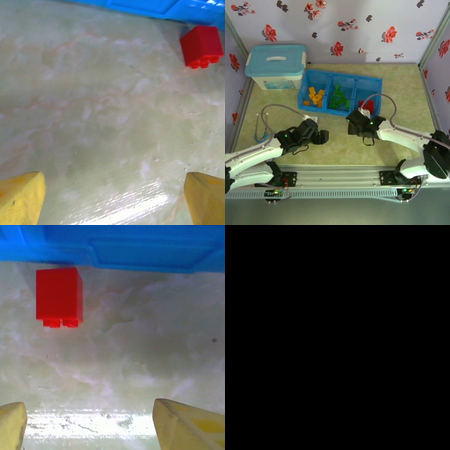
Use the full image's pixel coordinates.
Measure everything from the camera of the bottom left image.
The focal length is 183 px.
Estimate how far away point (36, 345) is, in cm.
17.1
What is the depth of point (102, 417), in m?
0.16
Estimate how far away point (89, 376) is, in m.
0.17
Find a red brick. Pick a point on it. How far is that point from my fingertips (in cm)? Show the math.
Where the fingertips would meet: pixel (89, 409), depth ~ 9.3 cm
Red brick: pixel (59, 295), depth ~ 13.6 cm
Ahead = object depth - fingertip depth = 13.6 - 9.3 = 4.3 cm
Right of the fingertips ~ -2.2 cm
Down from the fingertips ~ -6.8 cm
Total distance = sqrt(ahead**2 + right**2 + down**2) = sqrt(4.3**2 + (-2.2)**2 + (-6.8)**2) = 8.3 cm
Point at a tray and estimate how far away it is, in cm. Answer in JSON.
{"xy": [131, 246], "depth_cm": 11.1}
